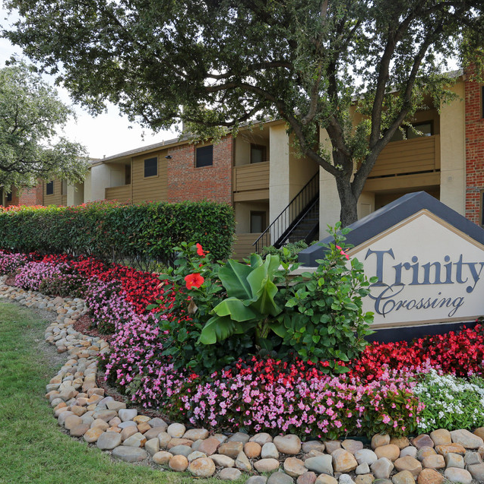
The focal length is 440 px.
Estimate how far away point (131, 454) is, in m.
3.05
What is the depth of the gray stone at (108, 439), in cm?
321.7
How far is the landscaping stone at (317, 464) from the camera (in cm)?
290.4
